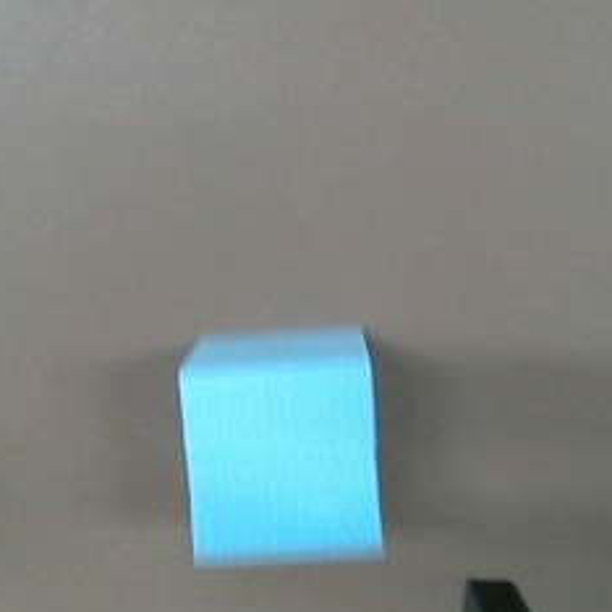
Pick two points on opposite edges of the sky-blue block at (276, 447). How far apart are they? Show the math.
Real span ≈ 5.7 cm
Edge pixels: (186, 453), (374, 441)
Span in pixels = √((374 - 186)² + (453 - 441)²) = 188 px
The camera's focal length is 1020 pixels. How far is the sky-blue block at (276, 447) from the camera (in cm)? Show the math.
Distance = focal length · real span / span in pixels = 1020 · 5.7 / 188 = 30.9 cm
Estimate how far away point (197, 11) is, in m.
0.362
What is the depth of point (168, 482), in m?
0.378
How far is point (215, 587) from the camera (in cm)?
38.0
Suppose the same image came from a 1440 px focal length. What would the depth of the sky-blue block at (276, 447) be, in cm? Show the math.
Distance = focal length · real span / span in pixels = 1440 · 5.7 / 188 = 43.7 cm
